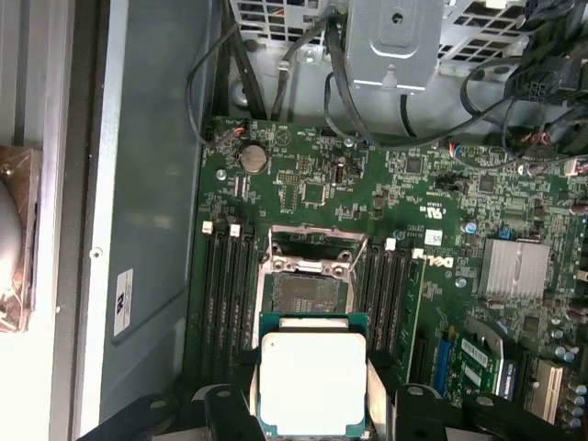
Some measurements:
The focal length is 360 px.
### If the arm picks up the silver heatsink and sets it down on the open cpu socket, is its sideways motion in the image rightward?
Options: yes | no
no

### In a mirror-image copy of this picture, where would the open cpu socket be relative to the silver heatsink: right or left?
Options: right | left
right

